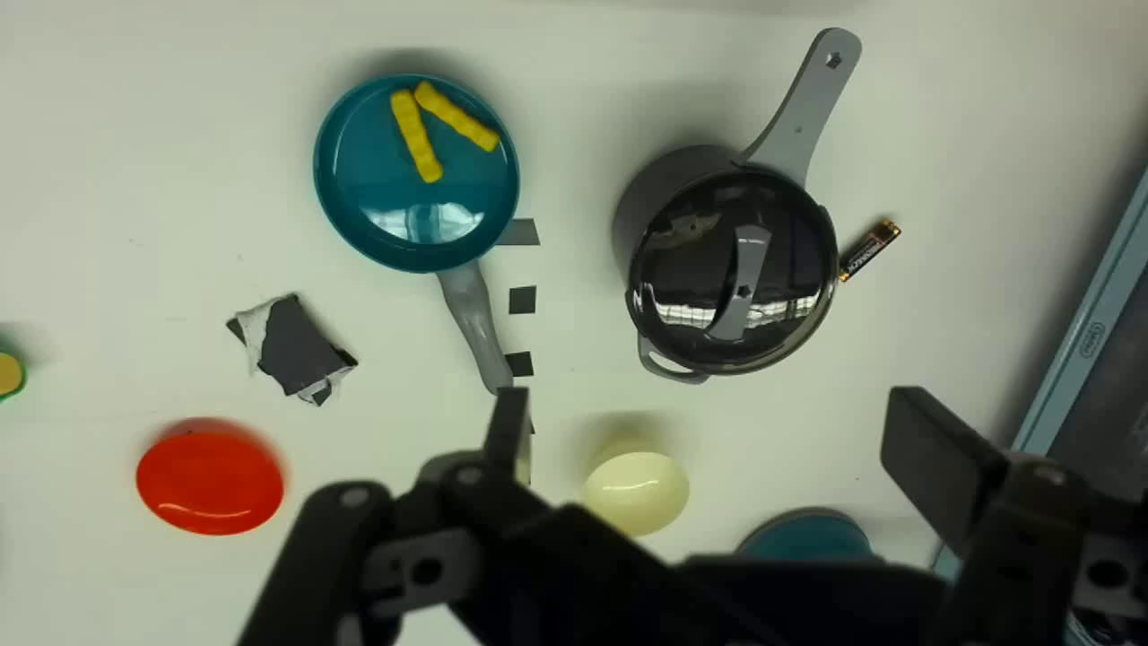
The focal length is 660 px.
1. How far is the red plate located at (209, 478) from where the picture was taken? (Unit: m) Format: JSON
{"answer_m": 0.474}
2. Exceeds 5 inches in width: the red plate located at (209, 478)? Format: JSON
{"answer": false}
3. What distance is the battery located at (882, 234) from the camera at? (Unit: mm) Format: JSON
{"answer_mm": 437}
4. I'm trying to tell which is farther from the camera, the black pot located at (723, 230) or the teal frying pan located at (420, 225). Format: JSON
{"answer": "teal frying pan"}
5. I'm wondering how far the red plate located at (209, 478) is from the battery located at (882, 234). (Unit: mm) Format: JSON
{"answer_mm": 499}
